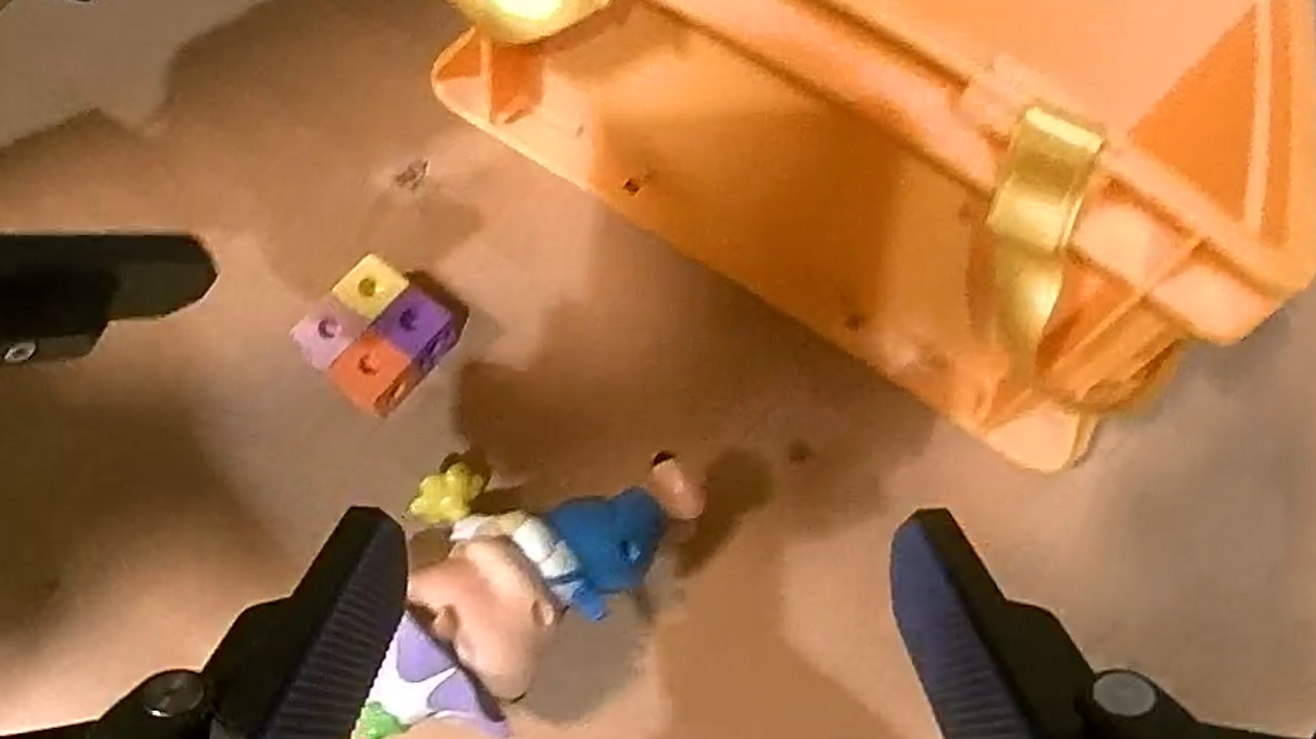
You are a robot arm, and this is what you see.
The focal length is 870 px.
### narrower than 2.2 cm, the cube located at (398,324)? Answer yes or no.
No

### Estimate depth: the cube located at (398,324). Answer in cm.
28.7

